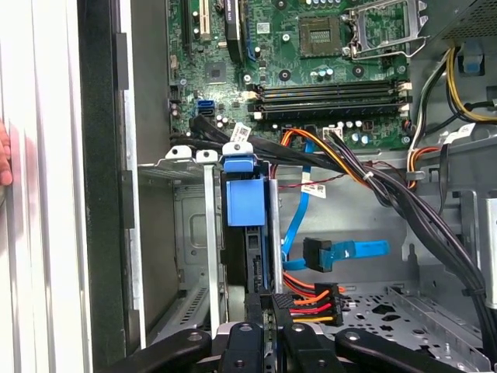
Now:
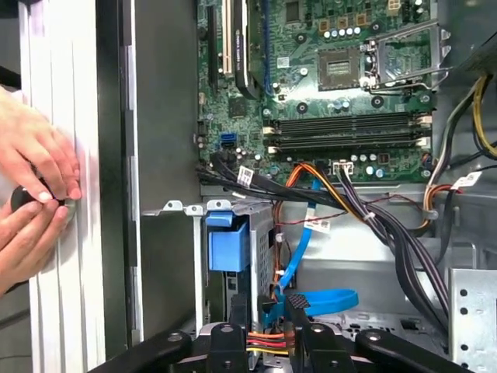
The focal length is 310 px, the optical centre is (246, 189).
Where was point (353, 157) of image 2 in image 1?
[340, 123]
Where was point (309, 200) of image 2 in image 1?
[307, 162]
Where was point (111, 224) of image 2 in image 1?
[100, 175]
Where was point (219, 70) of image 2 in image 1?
[194, 31]
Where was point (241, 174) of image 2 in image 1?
[235, 133]
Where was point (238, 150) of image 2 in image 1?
[218, 117]
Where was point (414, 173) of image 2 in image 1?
[394, 140]
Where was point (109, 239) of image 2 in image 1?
[96, 194]
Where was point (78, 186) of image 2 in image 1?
[9, 167]
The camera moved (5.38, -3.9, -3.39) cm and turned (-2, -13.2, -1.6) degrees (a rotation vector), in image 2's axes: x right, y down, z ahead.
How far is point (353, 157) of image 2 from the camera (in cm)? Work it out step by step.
Same point in image 1: (340, 123)
Lens distortion: small
Corrected for the turn = (340, 123) rotated by (2, 13.2, 1.6) degrees = (429, 108)
Parallax in x = 429 - 353 = 76 px
Pixels from centre = 429 - 246 = 183 px
Depth = (focal length * move right - pixels from centre * move ahead) / parallax = (310 * 5.38 - 183 * (-3.39)) / 76 = (1667.8 - (-620.37)) / 76 = 2288.17 / 76 = 30.1 cm
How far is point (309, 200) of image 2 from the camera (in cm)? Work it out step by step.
Same point in image 1: (307, 162)
Lens distortion: small
Corrected for the turn = (307, 162) rotated by (2, 13.2, 1.6) degrees = (388, 151)
Parallax in x = 388 - 309 = 79 px
Pixels from centre = 388 - 246 = 142 px
Depth = (focal length * move right - pixels from centre * move ahead) / parallax = (310 * 5.38 - 142 * (-3.39)) / 79 = (1667.8 - (-481.38)) / 79 = 2149.18 / 79 = 27.2 cm
